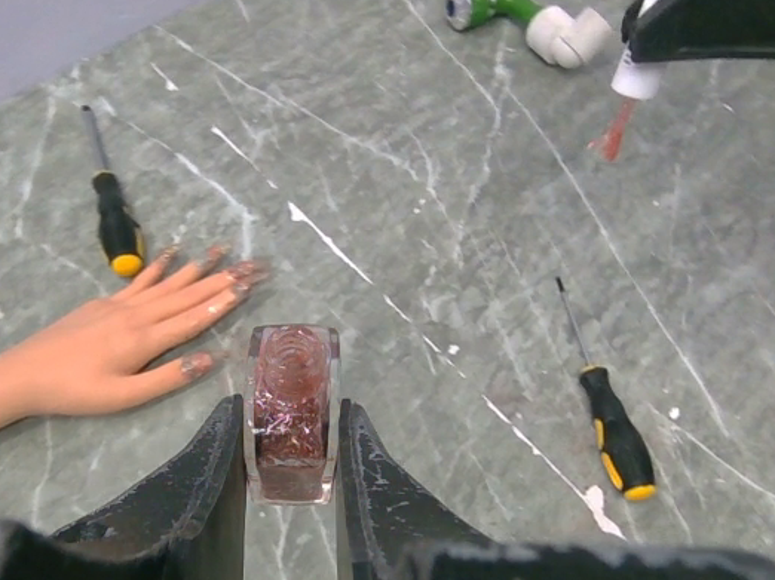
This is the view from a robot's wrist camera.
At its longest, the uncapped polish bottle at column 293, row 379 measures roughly 41 mm.
